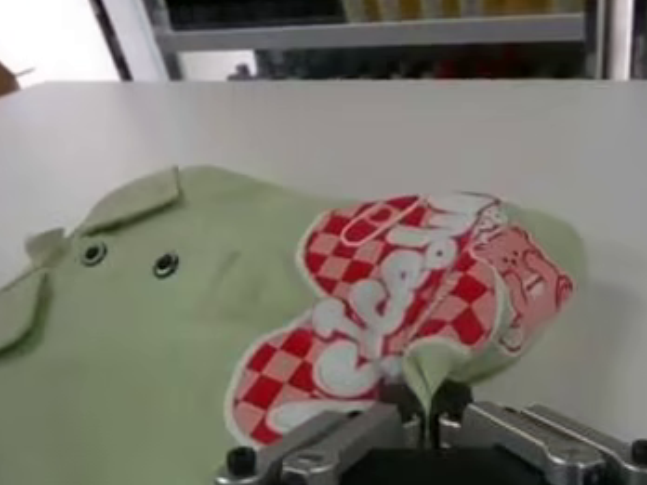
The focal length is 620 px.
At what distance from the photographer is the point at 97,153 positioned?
578 millimetres

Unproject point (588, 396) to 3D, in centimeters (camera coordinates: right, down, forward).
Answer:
(10.2, 6.0, 22.5)

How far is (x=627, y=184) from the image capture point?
0.34 meters

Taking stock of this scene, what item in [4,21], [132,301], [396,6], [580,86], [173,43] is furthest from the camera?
[4,21]

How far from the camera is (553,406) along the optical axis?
226 millimetres

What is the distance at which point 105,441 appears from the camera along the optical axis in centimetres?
25.4

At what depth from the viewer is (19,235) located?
0.47 meters

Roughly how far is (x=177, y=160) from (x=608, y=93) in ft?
1.13

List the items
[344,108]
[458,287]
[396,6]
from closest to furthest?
[458,287] → [344,108] → [396,6]

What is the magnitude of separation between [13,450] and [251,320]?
106 mm

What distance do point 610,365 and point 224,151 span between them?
1.195 feet

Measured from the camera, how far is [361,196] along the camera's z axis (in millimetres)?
401

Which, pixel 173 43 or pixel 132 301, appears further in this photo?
pixel 173 43

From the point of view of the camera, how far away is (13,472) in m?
0.25

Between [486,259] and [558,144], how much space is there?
0.688 feet

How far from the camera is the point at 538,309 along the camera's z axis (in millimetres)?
222

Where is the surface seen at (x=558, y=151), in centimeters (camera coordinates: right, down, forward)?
(15.5, -6.0, 39.0)

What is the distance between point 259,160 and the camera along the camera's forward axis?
0.49 meters

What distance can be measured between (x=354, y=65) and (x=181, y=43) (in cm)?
35.6

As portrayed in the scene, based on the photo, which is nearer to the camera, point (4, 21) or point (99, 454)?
point (99, 454)

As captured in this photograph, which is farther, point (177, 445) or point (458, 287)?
point (177, 445)

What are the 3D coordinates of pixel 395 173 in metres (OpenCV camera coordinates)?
(0.049, -0.046, 0.417)

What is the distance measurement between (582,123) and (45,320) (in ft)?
1.17
